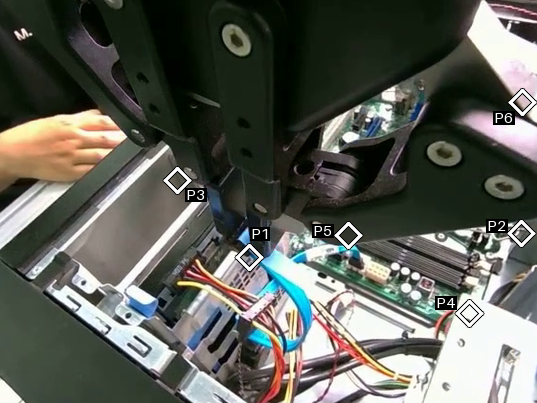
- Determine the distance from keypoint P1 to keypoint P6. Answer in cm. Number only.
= 19.0
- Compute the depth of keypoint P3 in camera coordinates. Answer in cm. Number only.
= 30.8
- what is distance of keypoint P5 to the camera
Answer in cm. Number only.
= 10.8
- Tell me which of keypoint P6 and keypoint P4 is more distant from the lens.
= keypoint P4
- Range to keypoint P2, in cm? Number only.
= 31.8
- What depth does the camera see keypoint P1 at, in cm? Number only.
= 23.9
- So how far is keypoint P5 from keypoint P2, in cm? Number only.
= 28.6
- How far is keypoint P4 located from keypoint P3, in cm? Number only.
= 22.6
